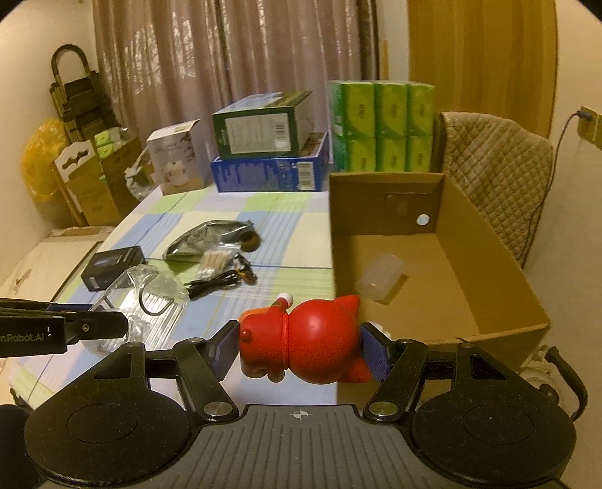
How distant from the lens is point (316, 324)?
4.74 inches

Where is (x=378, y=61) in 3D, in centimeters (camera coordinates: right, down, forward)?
(40.4, -102.3, 114.5)

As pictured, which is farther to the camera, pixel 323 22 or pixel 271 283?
pixel 323 22

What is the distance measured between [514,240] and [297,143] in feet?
2.45

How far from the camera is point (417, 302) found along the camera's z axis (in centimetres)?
38.5

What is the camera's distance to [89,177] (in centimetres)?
102.9

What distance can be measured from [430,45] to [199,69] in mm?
1347

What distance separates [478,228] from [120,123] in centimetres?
221.7

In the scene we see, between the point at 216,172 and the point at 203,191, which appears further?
the point at 203,191

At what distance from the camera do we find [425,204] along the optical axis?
464 millimetres

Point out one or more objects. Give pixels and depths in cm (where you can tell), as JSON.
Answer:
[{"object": "open cardboard box", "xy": [488, 278], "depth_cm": 30.9}, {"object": "chair", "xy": [493, 169], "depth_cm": 63.3}, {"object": "clear plastic container", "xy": [379, 277]}]

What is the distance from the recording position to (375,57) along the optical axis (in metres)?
1.13

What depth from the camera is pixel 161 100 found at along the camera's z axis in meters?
1.44

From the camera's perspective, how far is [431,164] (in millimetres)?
681

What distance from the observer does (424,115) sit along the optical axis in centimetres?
55.5

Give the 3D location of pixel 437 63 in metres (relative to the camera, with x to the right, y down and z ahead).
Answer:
(0.360, -0.516, 0.537)

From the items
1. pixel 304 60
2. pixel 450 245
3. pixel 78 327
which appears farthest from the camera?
pixel 304 60

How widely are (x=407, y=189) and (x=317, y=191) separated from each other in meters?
0.26
